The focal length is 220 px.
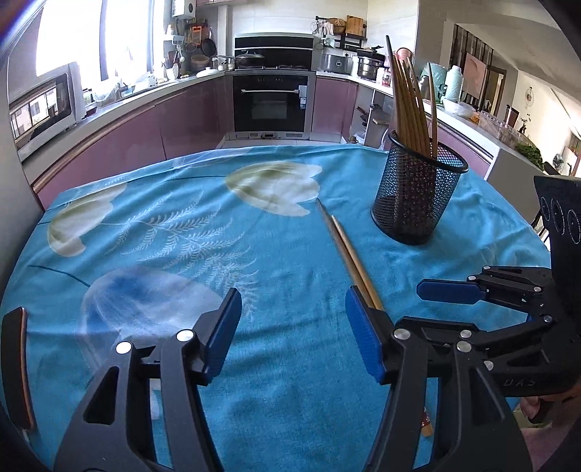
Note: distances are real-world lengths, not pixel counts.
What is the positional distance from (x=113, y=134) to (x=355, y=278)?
0.841 meters

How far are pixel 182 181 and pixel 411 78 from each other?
1.061ft

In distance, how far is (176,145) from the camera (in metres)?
1.070

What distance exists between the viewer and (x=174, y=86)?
879 mm

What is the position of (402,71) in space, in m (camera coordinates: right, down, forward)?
(0.130, -0.195, 0.189)

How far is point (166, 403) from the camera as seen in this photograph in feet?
0.134

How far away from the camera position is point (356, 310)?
0.098 m

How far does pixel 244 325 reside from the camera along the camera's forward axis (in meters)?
0.147

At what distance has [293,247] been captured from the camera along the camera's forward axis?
20.6cm

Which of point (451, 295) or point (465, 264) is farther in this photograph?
point (465, 264)

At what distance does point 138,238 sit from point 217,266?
0.102 m

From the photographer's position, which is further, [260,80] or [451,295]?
[260,80]

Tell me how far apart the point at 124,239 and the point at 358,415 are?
26.5cm

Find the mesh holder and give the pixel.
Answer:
[418,196]

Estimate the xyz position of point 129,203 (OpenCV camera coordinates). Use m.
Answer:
(-0.214, -0.041, 0.235)

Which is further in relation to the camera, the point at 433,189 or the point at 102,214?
the point at 102,214

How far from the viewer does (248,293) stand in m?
0.168

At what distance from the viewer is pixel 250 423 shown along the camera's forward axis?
9.7cm
